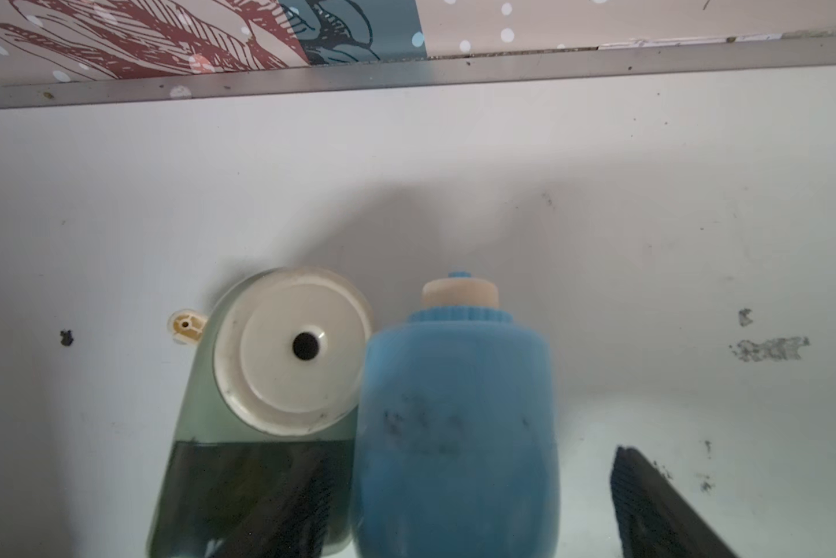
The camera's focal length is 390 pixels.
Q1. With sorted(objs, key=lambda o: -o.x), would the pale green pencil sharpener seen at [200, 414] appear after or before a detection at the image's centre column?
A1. after

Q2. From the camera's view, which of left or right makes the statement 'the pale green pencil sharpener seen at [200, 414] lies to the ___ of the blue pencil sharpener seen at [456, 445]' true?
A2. left

